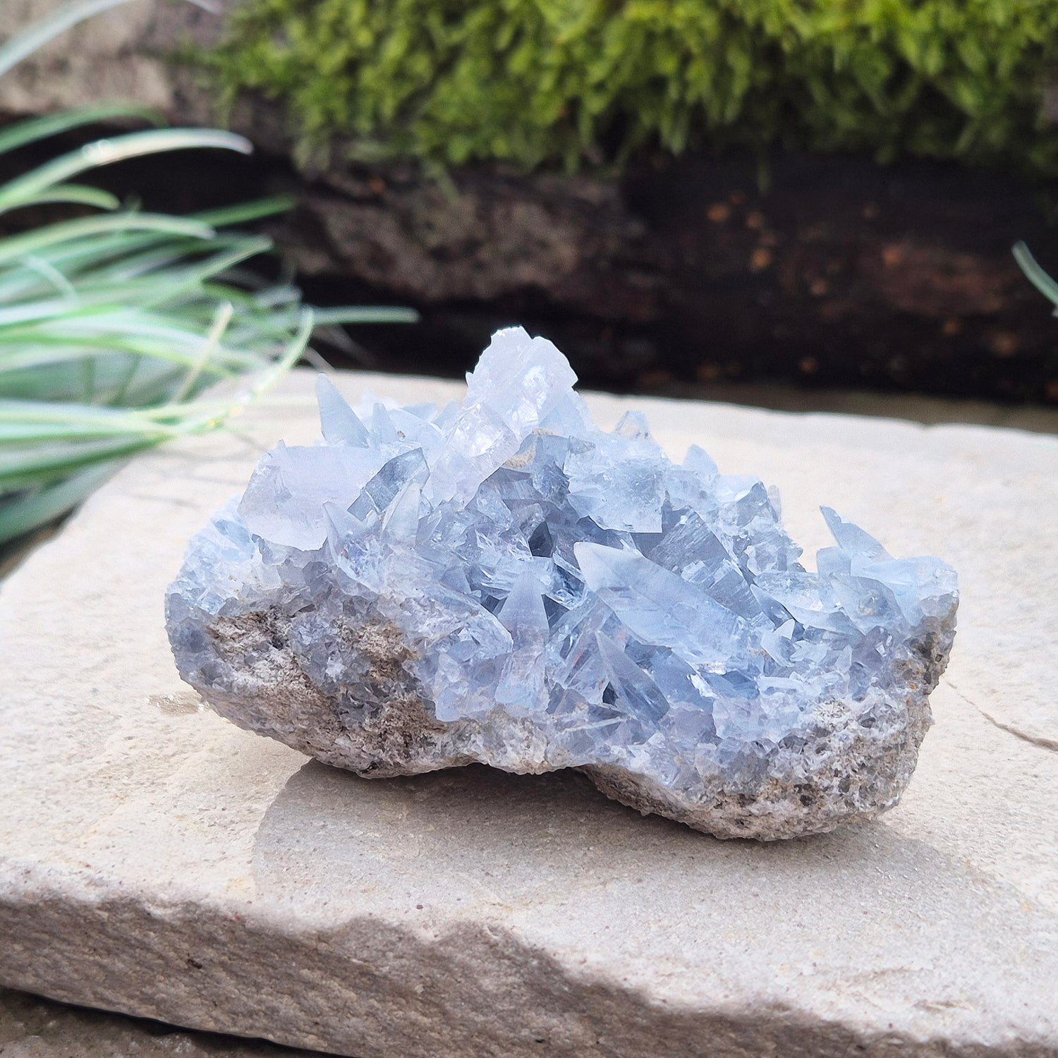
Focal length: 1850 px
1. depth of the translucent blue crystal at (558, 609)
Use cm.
26.6 cm
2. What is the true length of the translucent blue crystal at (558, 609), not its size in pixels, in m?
0.107 m
